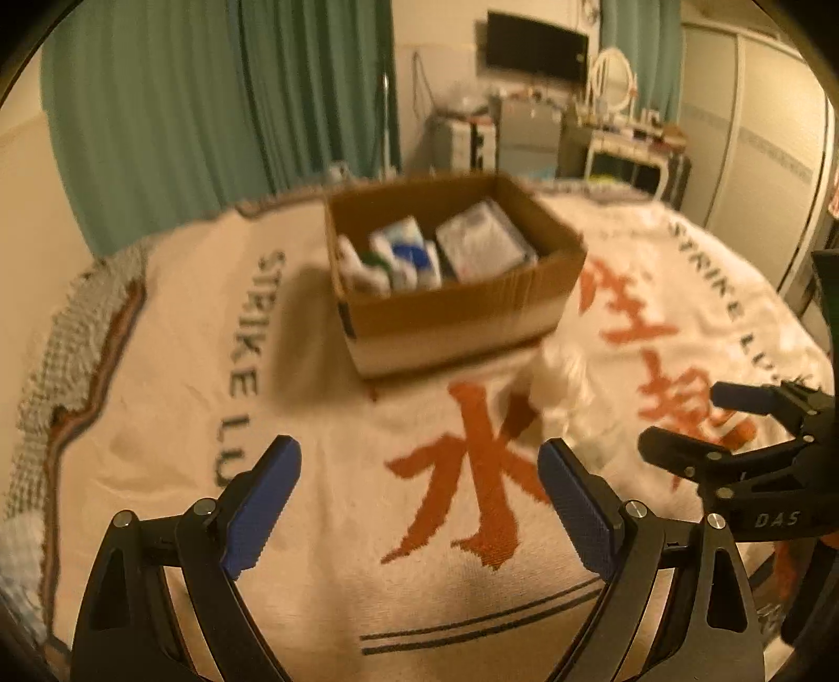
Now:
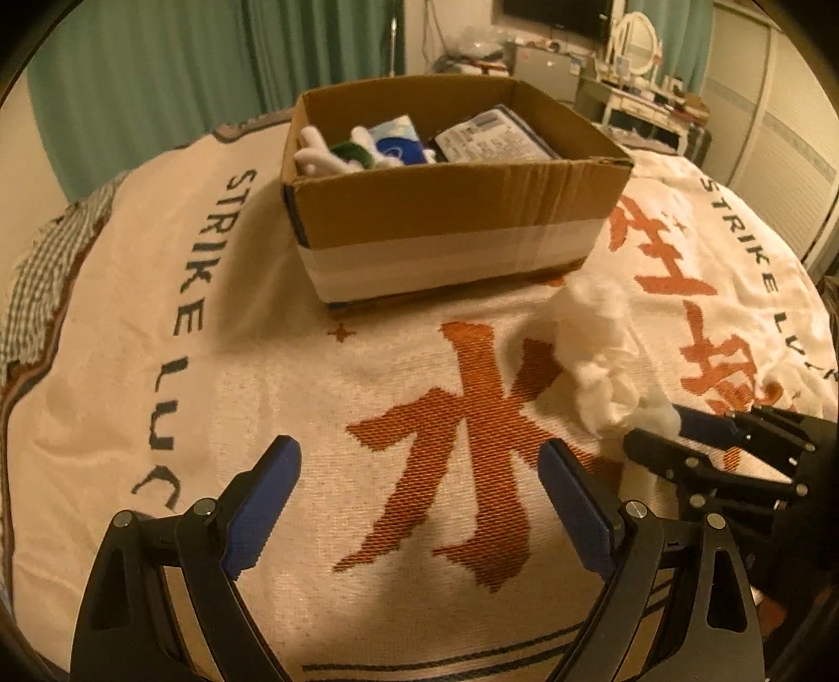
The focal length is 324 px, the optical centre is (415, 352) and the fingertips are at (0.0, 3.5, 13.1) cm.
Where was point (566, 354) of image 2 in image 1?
[538, 404]
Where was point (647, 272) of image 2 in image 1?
[611, 326]
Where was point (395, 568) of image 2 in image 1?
[425, 557]
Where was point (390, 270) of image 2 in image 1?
[410, 352]
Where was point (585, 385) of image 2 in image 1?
[551, 425]
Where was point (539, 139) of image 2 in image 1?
[516, 231]
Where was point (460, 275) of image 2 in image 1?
[460, 350]
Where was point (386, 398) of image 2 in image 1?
[411, 441]
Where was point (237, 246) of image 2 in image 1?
[280, 325]
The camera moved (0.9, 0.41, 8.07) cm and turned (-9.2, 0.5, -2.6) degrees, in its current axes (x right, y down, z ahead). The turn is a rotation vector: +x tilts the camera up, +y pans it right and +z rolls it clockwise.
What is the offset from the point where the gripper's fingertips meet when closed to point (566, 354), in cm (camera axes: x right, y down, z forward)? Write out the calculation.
Same point in image 1: (538, 404)
Lens distortion: too large to triangulate
Depth by eye ≈ 16.8 cm
Right of the camera ≈ 8.5 cm
Down from the camera ≈ 0.1 cm
Offset = (right, down, depth) − fingertips = (8.5, 0.1, 16.8) − (0.0, 3.5, 13.1) = (8.5, -3.4, 3.7) cm
Between the fingers? no
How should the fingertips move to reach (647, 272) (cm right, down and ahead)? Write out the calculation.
Same point in image 1: (611, 326)
Lens distortion: too large to triangulate
Depth by eye ≈ 24.1 cm
Right of the camera ≈ 21.8 cm
Down from the camera ≈ -7.6 cm
Offset = (right, down, depth) − fingertips = (21.8, -7.6, 24.1) − (0.0, 3.5, 13.1) = (21.8, -11.1, 11.0) cm
Between the fingers? no
